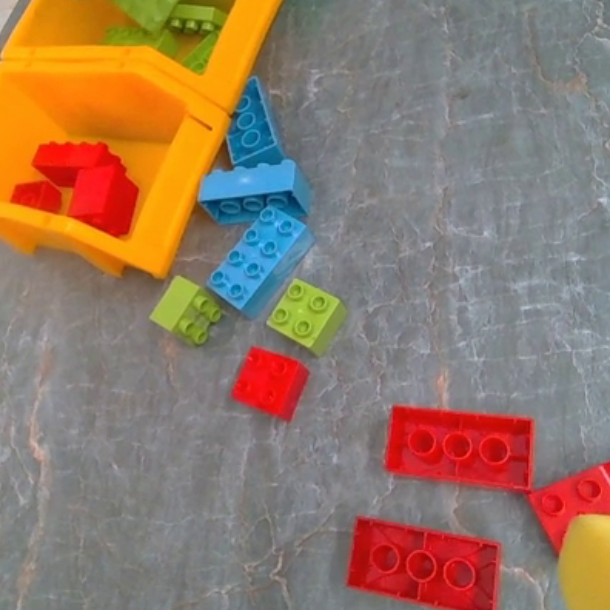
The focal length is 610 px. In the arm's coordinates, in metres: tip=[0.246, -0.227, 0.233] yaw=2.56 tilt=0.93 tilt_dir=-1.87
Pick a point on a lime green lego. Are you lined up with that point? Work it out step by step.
Lime green lego: pixel (308, 315)
Going straight down, the gripper lands at: (428, 571)
Offset right in the picture ≈ -0.050 m
Offset up in the picture ≈ 0.132 m
Picture right, in the arm's axes = (cos(yaw), sin(yaw)) = (cos(2.56), sin(2.56)) = (-0.836, 0.549)
Picture up, in the arm's axes = (-sin(yaw), cos(yaw)) = (-0.549, -0.836)
Move = offset right × picture right + offset up × picture up = -0.050 × (-0.836, 0.549) + 0.132 × (-0.549, -0.836) = (-0.031, -0.138) m
Goal = tip + move = (0.246, -0.227) + (-0.031, -0.138) = (0.215, -0.365) m
Length of the move = √((-0.031)² + (-0.138)²) = 0.141 m
Lined up (within 0.02 m)? 0.141 ≥ 0.02, so no
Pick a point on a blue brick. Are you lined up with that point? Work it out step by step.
Blue brick: pixel (256, 268)
Going straight down, the gripper lands at: (428, 571)
Offset right in the picture ≈ -0.081 m
Offset up in the picture ≈ 0.168 m
Picture right, in the arm's axes = (cos(yaw), sin(yaw)) = (cos(2.56), sin(2.56)) = (-0.836, 0.549)
Picture up, in the arm's axes = (-sin(yaw), cos(yaw)) = (-0.549, -0.836)
Move = offset right × picture right + offset up × picture up = -0.081 × (-0.836, 0.549) + 0.168 × (-0.549, -0.836) = (-0.025, -0.185) m
Goal = tip + move = (0.246, -0.227) + (-0.025, -0.185) = (0.221, -0.412) m
Length of the move = √((-0.025)² + (-0.185)²) = 0.187 m
Lined up (within 0.02 m)? 0.187 ≥ 0.02, so no
